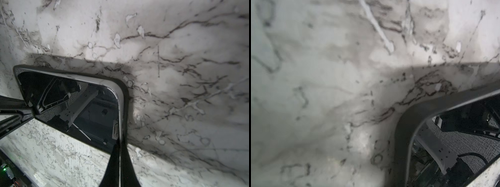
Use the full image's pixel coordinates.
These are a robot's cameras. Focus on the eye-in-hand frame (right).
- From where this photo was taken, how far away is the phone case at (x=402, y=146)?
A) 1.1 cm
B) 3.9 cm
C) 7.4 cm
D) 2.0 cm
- C)
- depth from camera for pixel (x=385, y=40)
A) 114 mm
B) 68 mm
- B)
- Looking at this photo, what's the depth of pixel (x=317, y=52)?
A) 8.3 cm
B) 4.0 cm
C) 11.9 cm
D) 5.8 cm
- D)
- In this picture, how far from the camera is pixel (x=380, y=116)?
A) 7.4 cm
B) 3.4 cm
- A)
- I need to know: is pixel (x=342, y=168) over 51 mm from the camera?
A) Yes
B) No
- A)
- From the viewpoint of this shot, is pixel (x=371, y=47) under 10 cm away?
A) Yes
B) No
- A)
